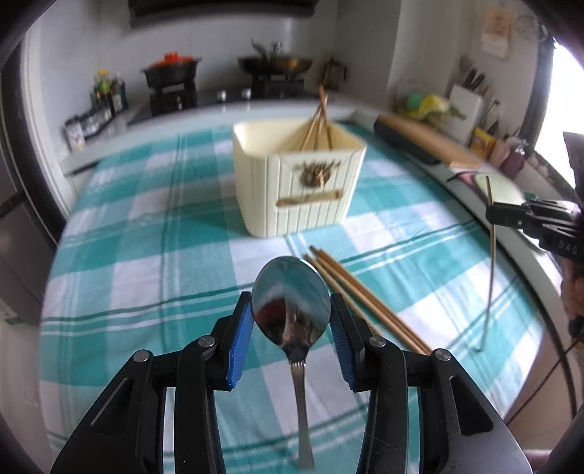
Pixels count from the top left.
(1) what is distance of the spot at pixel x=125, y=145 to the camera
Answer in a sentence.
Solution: The camera sees the spot at pixel x=125, y=145 at a depth of 47.8 centimeters.
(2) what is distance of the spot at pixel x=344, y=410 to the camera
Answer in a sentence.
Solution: The camera sees the spot at pixel x=344, y=410 at a depth of 16.8 centimeters.
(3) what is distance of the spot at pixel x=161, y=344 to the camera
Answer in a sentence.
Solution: The camera sees the spot at pixel x=161, y=344 at a depth of 19.5 centimeters.
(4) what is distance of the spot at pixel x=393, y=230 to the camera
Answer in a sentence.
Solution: The camera sees the spot at pixel x=393, y=230 at a depth of 34.6 centimeters.
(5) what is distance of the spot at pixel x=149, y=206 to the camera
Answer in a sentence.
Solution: The camera sees the spot at pixel x=149, y=206 at a depth of 34.0 centimeters.
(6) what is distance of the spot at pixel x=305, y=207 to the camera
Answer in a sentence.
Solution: The camera sees the spot at pixel x=305, y=207 at a depth of 29.1 centimeters.
